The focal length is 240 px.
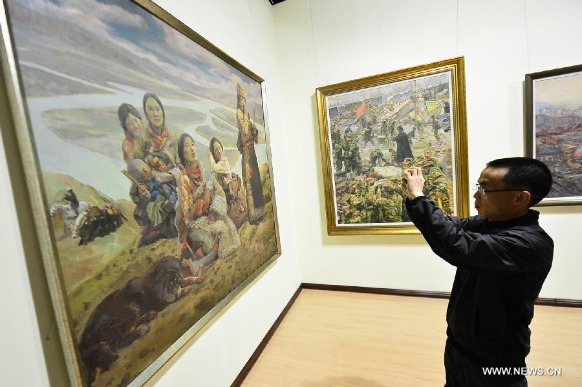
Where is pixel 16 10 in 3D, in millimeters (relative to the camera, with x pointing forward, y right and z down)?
(803, -925, -616)

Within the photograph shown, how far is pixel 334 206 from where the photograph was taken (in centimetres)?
297

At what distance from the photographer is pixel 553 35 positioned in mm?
2207

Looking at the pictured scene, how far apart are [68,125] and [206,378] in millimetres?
1633

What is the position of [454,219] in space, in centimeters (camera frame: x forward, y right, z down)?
(150, 103, 16)

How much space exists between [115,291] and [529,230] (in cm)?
179

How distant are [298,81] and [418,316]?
300cm

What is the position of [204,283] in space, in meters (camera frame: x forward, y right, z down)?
(1.53, -0.55, 0.58)

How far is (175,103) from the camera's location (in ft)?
4.61

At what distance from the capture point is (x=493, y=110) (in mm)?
2404

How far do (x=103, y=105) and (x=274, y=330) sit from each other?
7.72ft

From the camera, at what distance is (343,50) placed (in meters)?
2.75

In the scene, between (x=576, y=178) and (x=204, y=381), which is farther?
(x=576, y=178)

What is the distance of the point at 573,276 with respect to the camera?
7.88 feet

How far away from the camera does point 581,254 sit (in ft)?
7.75

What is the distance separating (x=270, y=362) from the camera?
2053 mm

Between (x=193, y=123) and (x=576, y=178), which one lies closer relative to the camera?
(x=193, y=123)

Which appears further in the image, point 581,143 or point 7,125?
point 581,143

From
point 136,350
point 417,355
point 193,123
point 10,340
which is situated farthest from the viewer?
point 417,355

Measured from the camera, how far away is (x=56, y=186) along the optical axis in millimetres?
871

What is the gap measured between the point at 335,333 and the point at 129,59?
8.70 feet

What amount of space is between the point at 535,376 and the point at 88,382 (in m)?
2.75

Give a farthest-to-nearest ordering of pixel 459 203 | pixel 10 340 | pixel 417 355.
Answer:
pixel 459 203, pixel 417 355, pixel 10 340
